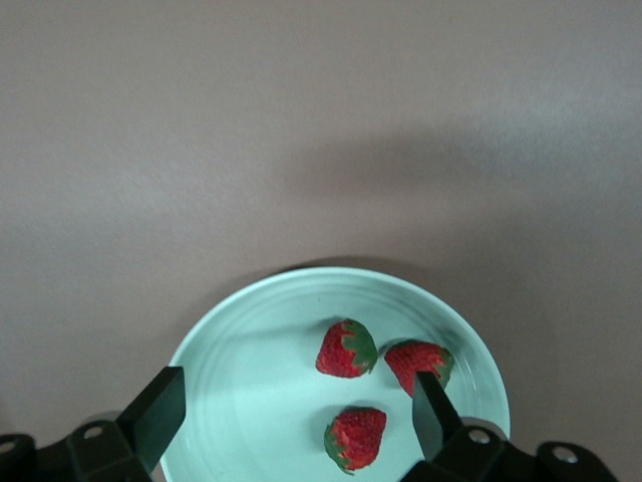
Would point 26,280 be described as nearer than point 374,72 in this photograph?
No

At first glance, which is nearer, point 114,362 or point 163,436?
point 163,436

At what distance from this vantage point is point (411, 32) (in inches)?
8.15

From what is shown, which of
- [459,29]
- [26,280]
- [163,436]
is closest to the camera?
[163,436]

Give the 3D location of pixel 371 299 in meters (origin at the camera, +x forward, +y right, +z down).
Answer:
(0.225, 0.027, 0.031)

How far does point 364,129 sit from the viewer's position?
0.215 meters

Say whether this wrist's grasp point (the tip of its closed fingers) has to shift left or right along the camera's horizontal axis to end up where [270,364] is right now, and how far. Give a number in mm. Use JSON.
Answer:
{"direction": "left", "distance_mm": 22}

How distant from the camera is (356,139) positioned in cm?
21.6

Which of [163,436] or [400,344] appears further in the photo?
[400,344]

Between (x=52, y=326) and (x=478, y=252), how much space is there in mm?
261

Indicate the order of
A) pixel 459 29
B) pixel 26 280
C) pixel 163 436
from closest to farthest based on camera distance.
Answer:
pixel 163 436 < pixel 459 29 < pixel 26 280

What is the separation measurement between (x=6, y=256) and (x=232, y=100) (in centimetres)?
16.3

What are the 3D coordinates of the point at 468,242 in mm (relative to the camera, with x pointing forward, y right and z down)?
(225, 84, -2)

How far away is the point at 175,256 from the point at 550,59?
23.7 cm

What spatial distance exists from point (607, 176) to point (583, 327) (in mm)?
91

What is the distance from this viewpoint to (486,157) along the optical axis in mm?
218

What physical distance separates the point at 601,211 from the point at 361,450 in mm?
193

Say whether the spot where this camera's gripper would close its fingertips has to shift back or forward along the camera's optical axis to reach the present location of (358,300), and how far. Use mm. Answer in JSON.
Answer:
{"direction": "forward", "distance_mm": 61}

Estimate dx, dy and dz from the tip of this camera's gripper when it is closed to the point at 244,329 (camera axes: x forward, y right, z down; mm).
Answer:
(65, -37, -12)

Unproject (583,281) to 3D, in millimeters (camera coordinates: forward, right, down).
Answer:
(229, 154, 22)

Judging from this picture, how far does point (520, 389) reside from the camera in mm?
241

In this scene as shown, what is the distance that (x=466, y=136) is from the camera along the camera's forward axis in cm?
21.6

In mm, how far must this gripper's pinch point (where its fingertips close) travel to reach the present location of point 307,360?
71

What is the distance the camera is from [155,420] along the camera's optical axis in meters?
0.125

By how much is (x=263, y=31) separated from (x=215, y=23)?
0.026 metres

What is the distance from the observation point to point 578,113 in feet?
0.700

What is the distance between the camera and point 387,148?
21.7 centimetres
